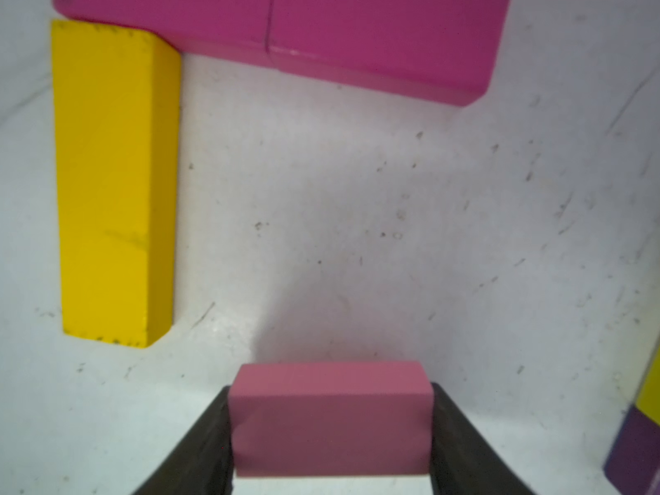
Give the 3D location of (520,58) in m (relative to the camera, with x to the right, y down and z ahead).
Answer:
(0.060, -0.055, 0.086)

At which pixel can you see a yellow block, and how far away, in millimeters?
(113, 180), 86 millimeters

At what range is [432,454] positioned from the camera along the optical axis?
87mm

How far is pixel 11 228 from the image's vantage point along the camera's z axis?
4.11 inches

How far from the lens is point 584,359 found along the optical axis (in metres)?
0.104

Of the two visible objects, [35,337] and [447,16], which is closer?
[447,16]

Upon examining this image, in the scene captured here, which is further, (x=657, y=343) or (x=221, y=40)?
(x=657, y=343)

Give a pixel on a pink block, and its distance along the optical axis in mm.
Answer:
(330,416), 85 mm

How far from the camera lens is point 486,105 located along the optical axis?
8.9 centimetres

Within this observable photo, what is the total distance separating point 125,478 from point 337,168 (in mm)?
155

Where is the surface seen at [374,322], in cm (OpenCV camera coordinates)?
(1.7, 2.6, 10.5)

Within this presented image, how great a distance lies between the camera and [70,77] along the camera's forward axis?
0.081 m

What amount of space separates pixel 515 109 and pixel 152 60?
0.112 m

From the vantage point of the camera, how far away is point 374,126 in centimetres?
9.2

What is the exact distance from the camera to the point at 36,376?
4.57 inches

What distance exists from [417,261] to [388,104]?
0.166 feet

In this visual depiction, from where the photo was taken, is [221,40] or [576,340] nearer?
[221,40]

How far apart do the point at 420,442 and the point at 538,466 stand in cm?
6.9

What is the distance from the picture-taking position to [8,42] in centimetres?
9.2
